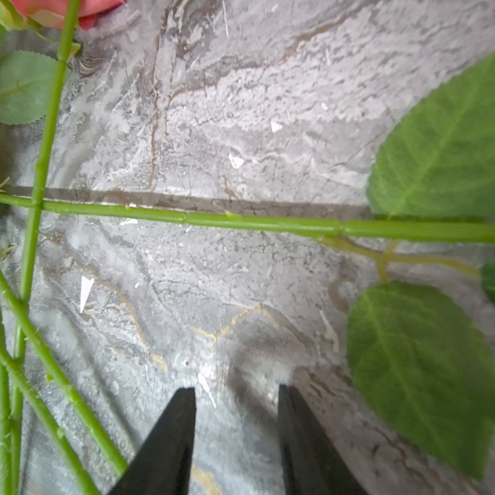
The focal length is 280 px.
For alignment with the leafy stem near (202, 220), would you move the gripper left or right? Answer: Left.
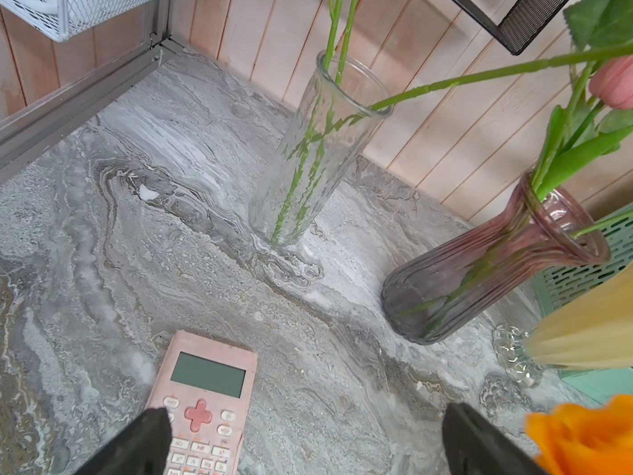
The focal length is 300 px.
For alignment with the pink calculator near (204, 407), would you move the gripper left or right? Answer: Left.
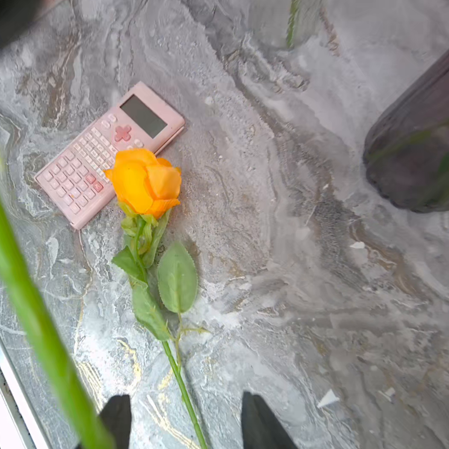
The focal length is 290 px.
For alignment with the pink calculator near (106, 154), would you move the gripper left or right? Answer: Left.
